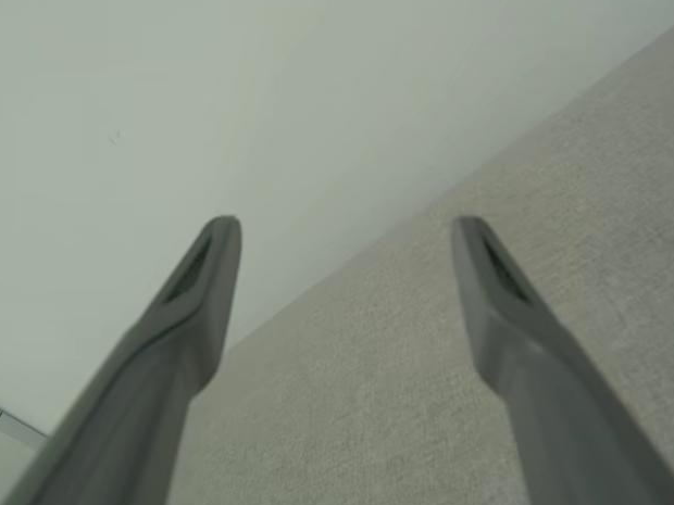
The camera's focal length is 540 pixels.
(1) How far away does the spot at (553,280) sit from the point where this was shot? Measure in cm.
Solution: 29
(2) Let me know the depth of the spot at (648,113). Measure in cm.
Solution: 33
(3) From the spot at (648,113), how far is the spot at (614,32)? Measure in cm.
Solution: 28
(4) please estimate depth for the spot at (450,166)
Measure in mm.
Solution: 658
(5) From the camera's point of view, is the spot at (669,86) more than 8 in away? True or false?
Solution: true
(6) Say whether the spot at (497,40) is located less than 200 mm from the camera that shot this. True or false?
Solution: false
